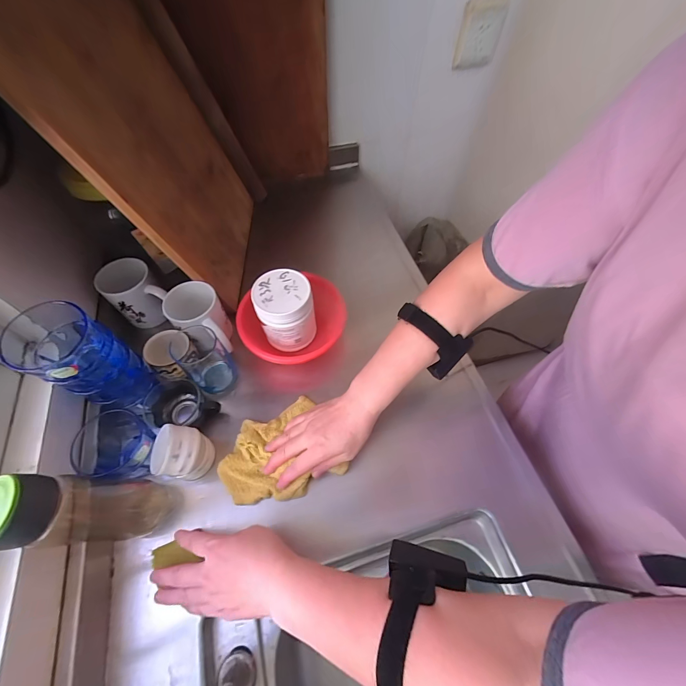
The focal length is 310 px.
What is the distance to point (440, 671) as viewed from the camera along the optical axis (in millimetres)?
192

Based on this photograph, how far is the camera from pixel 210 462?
437 millimetres

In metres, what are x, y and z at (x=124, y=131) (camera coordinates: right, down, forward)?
(-0.266, -0.258, 0.378)

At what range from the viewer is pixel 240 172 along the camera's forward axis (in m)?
0.669

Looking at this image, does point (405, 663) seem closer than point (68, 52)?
Yes

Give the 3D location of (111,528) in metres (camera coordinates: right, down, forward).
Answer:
(-0.256, 0.205, 0.342)

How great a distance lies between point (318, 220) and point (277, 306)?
1.804 feet

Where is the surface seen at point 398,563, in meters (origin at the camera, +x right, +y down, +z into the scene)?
(0.051, 0.205, 0.288)

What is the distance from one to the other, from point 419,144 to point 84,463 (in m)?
0.996

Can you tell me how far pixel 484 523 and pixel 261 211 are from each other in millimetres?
775

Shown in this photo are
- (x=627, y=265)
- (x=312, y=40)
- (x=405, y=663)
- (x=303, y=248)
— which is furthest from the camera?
(x=303, y=248)

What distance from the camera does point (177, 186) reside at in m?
0.470

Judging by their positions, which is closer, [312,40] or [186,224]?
[186,224]

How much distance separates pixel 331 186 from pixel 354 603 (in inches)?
33.15

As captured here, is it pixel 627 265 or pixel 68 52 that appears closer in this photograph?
pixel 627 265

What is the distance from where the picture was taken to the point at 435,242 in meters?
0.999

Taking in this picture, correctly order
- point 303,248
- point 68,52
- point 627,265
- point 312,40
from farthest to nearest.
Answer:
point 303,248
point 312,40
point 68,52
point 627,265

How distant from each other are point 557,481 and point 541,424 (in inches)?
3.54

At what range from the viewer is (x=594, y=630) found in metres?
0.167

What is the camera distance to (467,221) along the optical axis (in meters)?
0.979

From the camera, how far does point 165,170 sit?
44.6 cm

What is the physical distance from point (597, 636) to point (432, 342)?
25.6cm

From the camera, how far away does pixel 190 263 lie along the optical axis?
0.472 metres
